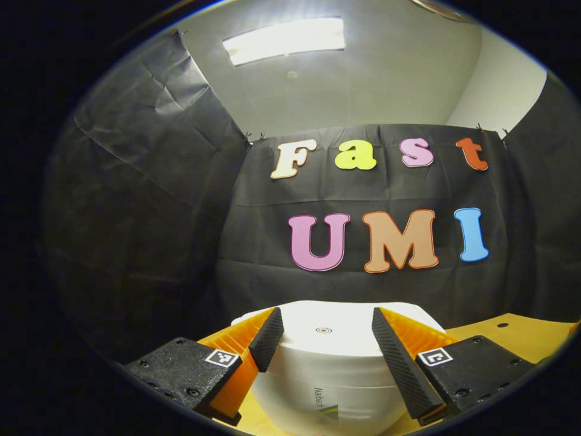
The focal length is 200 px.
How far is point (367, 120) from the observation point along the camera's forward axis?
6.627 feet

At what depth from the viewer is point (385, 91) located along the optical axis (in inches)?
60.28

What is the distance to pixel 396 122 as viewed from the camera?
6.364 ft

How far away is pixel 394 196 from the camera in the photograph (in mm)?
789

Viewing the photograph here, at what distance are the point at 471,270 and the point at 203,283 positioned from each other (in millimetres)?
1271

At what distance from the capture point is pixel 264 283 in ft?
2.89

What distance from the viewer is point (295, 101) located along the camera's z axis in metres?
1.84

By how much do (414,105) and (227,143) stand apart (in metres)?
2.22

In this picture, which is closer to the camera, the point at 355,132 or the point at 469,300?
the point at 469,300

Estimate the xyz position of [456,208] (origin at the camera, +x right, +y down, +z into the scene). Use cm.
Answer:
(75.6, -5.7, 63.7)

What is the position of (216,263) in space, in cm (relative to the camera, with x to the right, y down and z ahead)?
(-42.1, 27.7, 98.8)

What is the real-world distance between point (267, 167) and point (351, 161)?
1.619 ft

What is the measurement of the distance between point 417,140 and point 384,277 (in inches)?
34.69

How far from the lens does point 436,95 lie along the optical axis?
1.33 meters

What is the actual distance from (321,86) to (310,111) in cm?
40.4

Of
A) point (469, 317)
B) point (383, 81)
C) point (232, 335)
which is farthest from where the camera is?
point (383, 81)

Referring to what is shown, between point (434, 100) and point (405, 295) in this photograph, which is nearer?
point (405, 295)

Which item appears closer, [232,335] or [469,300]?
[232,335]

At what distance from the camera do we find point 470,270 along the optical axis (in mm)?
520

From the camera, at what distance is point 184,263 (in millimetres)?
748

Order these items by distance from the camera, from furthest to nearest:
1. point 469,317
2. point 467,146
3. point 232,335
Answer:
point 467,146, point 469,317, point 232,335

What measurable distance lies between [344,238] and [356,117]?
2033 millimetres

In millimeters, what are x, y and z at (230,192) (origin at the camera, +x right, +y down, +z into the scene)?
(-361, -166, 1091)
